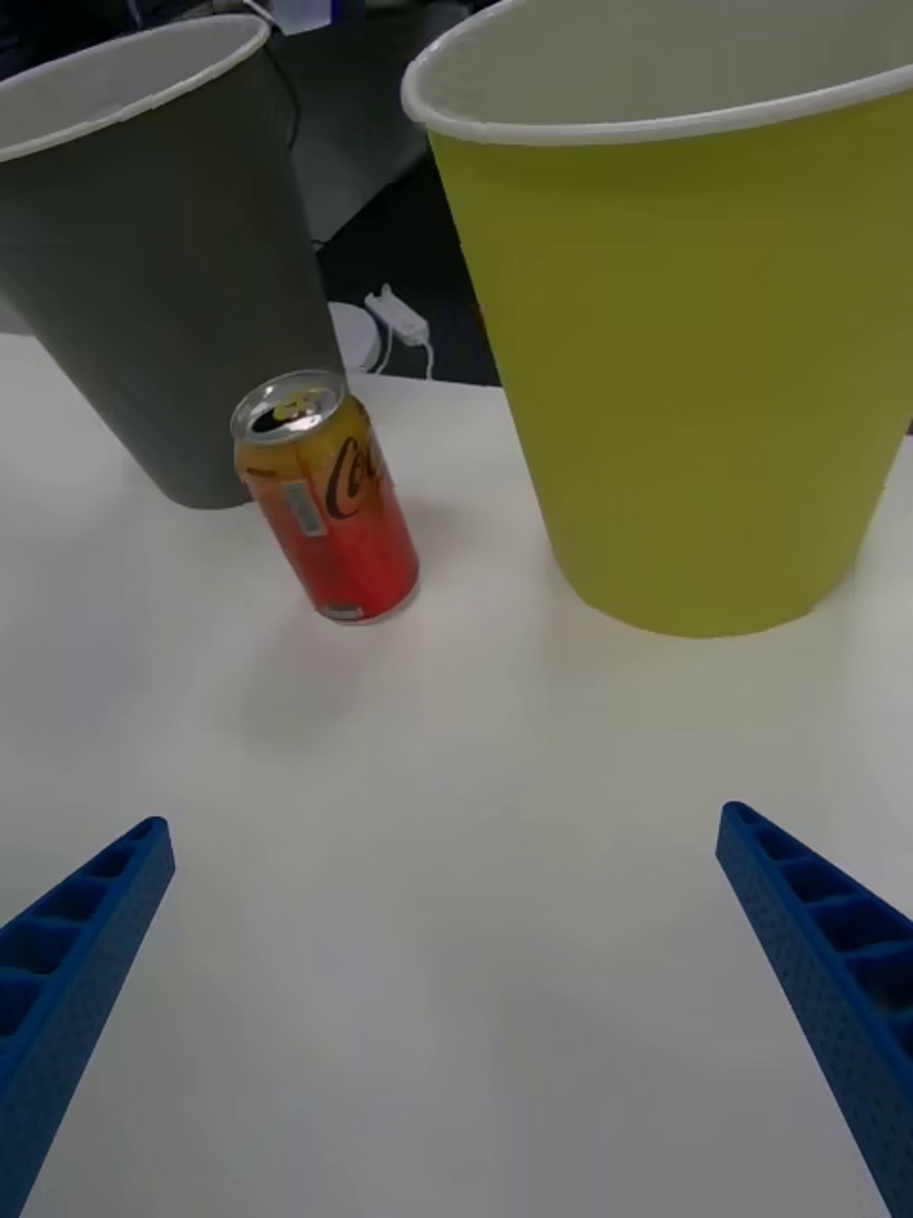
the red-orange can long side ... 130 mm
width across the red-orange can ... 63 mm
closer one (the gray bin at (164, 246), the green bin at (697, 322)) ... The green bin
